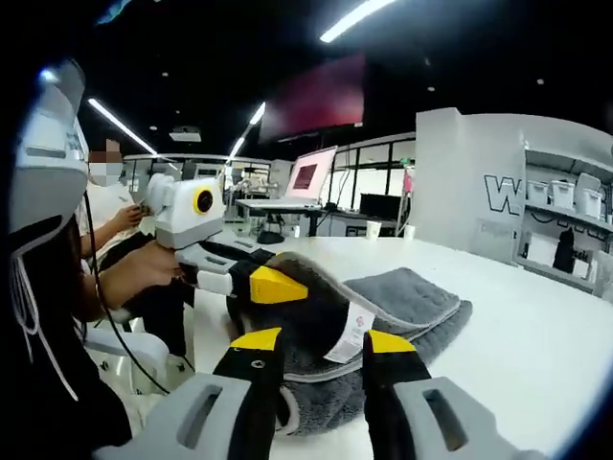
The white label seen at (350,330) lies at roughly 0.143 m from the camera.
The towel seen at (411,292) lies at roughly 0.288 m from the camera.
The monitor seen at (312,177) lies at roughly 0.806 m from the camera.
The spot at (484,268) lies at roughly 0.574 m from the camera.
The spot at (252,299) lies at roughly 0.159 m from the camera.
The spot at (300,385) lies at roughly 0.130 m from the camera.
